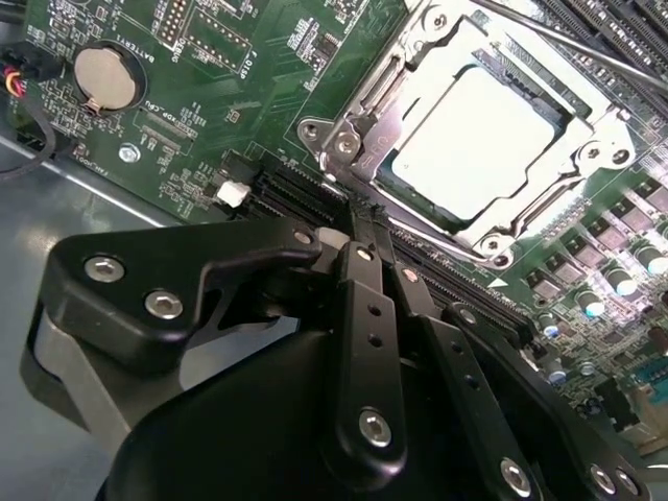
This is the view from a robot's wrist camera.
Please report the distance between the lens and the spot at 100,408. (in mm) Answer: Estimated at 65 millimeters.
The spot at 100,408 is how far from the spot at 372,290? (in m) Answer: They're about 0.060 meters apart.
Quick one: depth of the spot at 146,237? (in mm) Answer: It's about 83 millimeters away.
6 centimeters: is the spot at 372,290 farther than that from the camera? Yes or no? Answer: yes
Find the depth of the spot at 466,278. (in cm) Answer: Somewhere near 17.8 centimeters.
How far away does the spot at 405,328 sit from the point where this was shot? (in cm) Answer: Looks like 10.5 centimeters.
